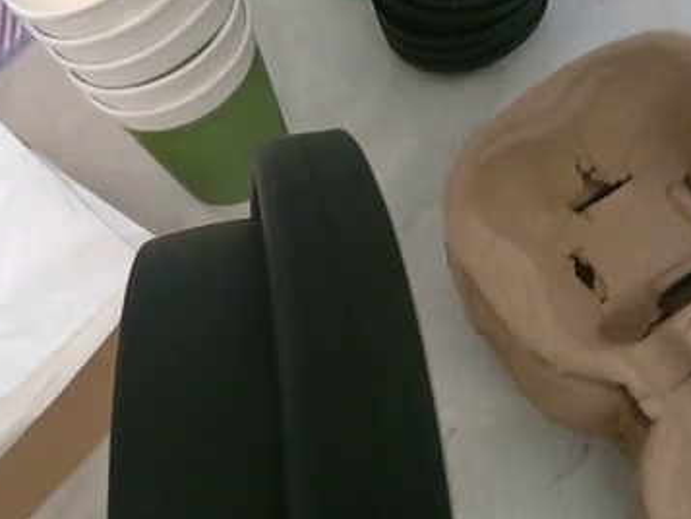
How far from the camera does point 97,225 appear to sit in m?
0.36

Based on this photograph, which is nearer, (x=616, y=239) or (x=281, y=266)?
(x=281, y=266)

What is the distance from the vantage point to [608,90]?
272mm

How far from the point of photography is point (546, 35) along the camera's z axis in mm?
430

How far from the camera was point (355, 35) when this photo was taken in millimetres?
466

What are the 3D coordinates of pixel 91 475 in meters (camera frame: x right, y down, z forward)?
(-0.128, 0.110, 0.370)

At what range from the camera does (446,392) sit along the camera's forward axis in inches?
13.77

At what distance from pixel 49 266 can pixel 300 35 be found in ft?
0.72

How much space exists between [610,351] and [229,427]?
8.04 inches

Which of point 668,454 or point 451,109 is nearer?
point 668,454

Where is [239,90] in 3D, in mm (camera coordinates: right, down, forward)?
(-48, -76, 341)

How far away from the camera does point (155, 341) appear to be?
0.06m

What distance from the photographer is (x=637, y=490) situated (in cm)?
23.1

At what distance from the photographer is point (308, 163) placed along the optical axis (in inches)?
2.50

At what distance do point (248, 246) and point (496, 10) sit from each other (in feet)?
1.14

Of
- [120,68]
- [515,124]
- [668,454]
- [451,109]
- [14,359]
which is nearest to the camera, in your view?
[668,454]

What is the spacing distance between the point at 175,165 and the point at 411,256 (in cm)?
12.6

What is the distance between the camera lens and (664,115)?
0.28m

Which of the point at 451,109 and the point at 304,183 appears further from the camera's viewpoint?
the point at 451,109

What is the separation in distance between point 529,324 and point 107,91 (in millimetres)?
195

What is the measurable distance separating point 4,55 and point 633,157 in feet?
1.58

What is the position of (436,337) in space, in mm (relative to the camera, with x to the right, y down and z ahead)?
(41, 37, 364)

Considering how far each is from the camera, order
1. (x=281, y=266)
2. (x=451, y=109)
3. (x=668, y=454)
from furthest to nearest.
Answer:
(x=451, y=109)
(x=668, y=454)
(x=281, y=266)
